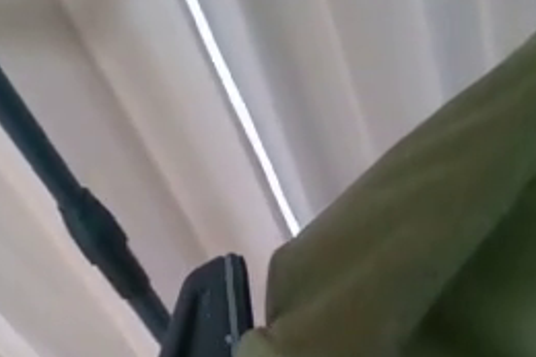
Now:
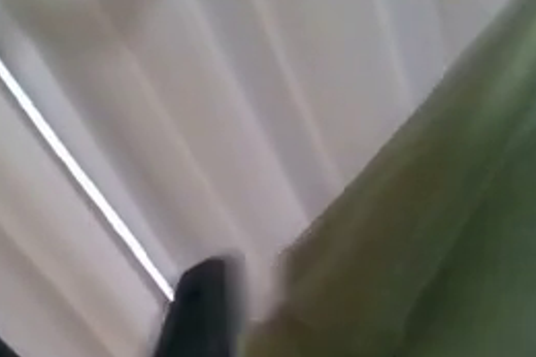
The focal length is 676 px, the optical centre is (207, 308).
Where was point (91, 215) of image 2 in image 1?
[229, 127]
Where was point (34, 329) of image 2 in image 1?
[144, 233]
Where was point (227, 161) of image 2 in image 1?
[387, 93]
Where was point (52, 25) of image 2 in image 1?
out of view
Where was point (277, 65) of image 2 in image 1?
out of view
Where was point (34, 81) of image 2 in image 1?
out of view
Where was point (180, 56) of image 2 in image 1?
out of view
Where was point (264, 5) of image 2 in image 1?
out of view
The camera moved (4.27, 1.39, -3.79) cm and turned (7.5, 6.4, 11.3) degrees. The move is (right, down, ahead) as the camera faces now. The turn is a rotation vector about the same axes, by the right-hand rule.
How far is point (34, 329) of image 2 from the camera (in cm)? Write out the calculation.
Same point in image 1: (144, 233)
Lens distortion: small
With the camera's turn undone = (144, 233) rotated by (-7.5, -6.4, -11.3) degrees = (63, 342)
Disparity in x = 63 - 34 = 29 px
Pixels from centre = 63 - 207 = -144 px
Depth = (focal length × move right - pixels from centre × move ahead) / disparity = (676 × 4.27 - (-144) × (-3.79)) / 29 = (2886.52 - 545.76) / 29 = 2340.76 / 29 = 80.7 cm
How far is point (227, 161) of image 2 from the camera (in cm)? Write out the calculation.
Same point in image 1: (387, 93)
Lens distortion: small
With the camera's turn undone = (387, 93) rotated by (-7.5, -6.4, -11.3) degrees = (269, 168)
Disparity in x = 269 - 227 = 42 px
Pixels from centre = 269 - 207 = 62 px
Depth = (focal length × move right - pixels from centre × move ahead) / disparity = (676 × 4.27 - 62 × (-3.79)) / 42 = (2886.52 - (-234.98)) / 42 = 3121.5 / 42 = 74.3 cm
